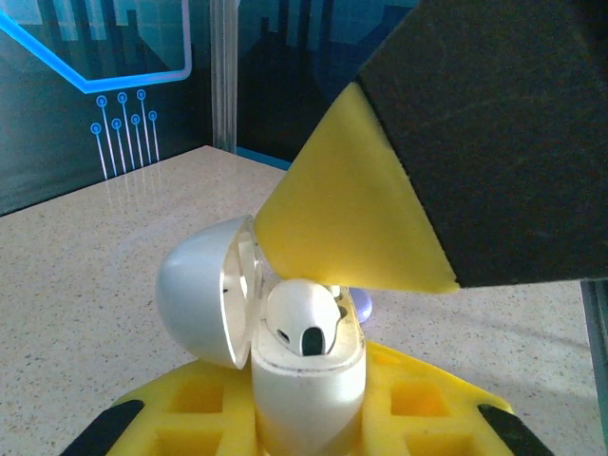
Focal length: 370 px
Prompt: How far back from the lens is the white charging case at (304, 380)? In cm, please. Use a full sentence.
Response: The range from the camera to the white charging case at (304, 380) is 5.5 cm.

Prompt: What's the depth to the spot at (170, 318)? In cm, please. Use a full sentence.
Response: From where the picture was taken, the spot at (170, 318) is about 6.2 cm away.

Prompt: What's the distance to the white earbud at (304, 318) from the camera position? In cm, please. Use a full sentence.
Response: The distance between the lens and the white earbud at (304, 318) is 5.9 cm.

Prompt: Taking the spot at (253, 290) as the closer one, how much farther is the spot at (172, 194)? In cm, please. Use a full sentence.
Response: The spot at (172, 194) is farther from the camera than the spot at (253, 290) by 51.7 cm.

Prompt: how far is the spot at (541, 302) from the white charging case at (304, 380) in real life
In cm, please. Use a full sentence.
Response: The direct distance between the white charging case at (304, 380) and the spot at (541, 302) works out to 49.2 cm.

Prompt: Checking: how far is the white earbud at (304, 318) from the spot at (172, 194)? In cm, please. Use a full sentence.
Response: Between the white earbud at (304, 318) and the spot at (172, 194), the distance is 58.0 cm.

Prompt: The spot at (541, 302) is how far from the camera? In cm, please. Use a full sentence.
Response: Seen from the camera, the spot at (541, 302) lies at a depth of 44.7 cm.

